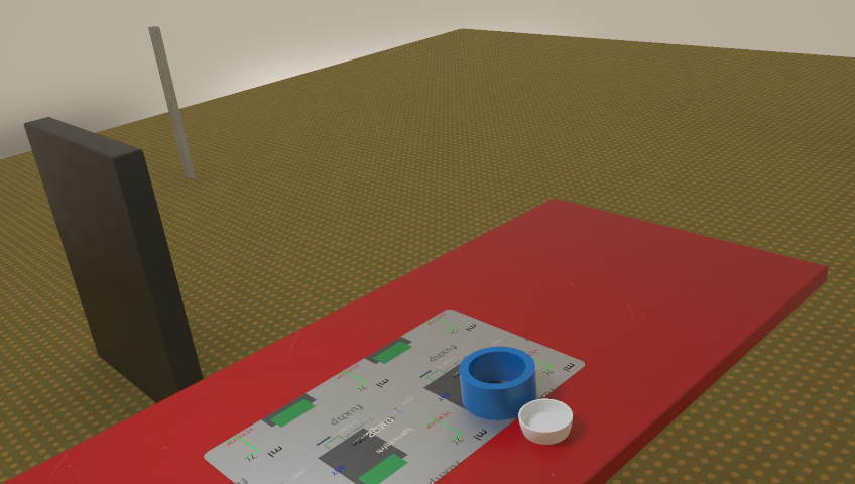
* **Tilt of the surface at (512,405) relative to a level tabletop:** 90°
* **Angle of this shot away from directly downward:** 66°
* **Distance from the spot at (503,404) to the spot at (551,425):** 2.5 inches
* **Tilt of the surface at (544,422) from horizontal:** 0°
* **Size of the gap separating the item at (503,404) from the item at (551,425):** 0.3 inches
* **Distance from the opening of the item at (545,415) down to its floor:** 0.7 inches
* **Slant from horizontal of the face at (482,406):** 90°
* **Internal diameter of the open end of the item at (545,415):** 2.4 inches
